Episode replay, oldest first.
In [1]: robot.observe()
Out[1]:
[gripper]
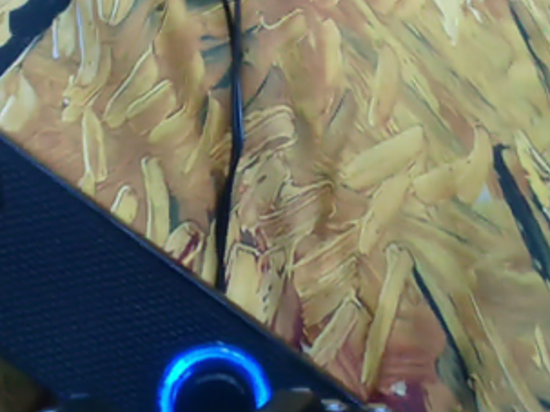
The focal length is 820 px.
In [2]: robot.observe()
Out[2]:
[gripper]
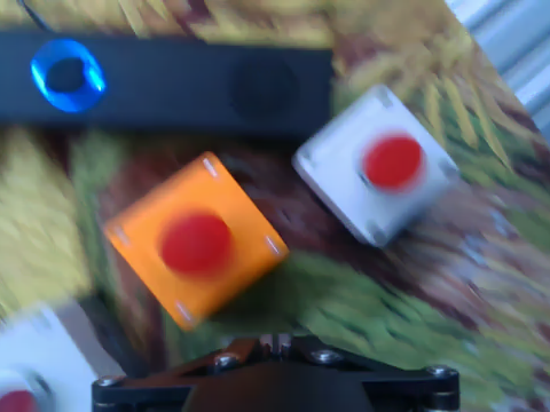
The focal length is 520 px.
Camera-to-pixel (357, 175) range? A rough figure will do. In camera coordinates, pixel (357, 175) has a depth of 12 in.
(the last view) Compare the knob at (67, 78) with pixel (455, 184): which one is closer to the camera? Of the knob at (67, 78) and pixel (455, 184), the camera is closer to the knob at (67, 78).
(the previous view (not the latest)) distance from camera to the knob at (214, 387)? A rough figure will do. From the look of it, the knob at (214, 387) is 11 in from the camera.
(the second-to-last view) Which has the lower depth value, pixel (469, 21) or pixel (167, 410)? Of pixel (469, 21) and pixel (167, 410), the lower depth value goes to pixel (167, 410).
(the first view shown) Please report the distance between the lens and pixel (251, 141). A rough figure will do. The scene depth at pixel (251, 141) is 13 in.
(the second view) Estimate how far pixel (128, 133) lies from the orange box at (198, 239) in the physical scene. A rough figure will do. A straight line from the orange box at (198, 239) to pixel (128, 133) would be 5 in long.
